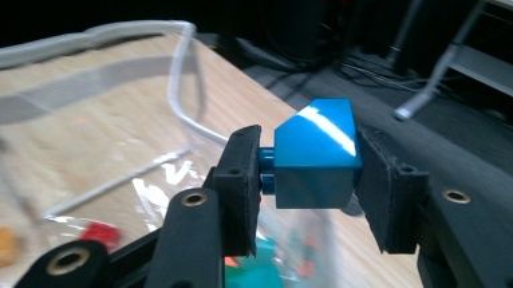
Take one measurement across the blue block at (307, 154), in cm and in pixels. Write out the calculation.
Physical span ≈ 2.6 cm
Endpoints: (273, 154), (359, 154)
Apparent span = 359 - 273 = 86 px
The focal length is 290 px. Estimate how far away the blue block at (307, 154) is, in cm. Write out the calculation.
Distance = focal length × physical span / apparent span = 290 × 2.6 / 86 = 8.8 cm
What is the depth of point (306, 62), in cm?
172.7
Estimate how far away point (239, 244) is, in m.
0.074
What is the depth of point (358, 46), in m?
2.115
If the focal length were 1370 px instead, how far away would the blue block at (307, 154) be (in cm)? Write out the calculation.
Distance = focal length × physical span / apparent span = 1370 × 2.6 / 86 = 41.4 cm
